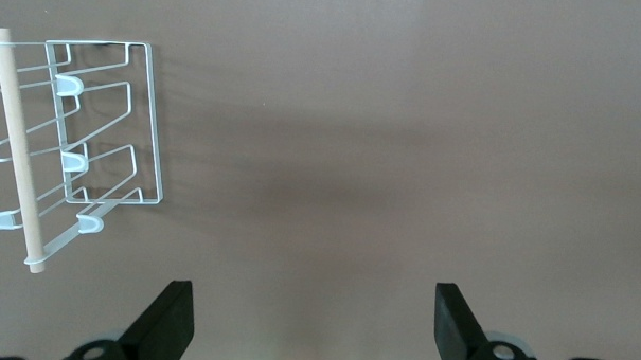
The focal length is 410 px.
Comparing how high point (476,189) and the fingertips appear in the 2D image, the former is higher.
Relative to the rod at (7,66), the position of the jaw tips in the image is lower.
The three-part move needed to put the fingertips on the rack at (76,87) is 25.4 centimetres left, 8.7 centimetres up and 24.9 centimetres forward.
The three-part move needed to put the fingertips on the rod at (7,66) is 30.1 centimetres left, 10.6 centimetres up and 22.4 centimetres forward.
